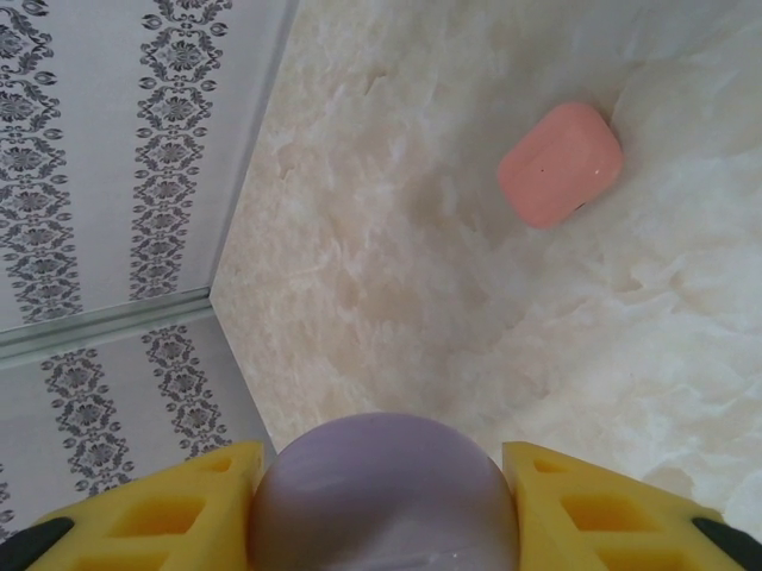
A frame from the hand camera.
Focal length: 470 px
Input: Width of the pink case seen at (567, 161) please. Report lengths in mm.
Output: 57 mm
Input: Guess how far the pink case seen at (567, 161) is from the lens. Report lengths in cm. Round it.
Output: 21 cm
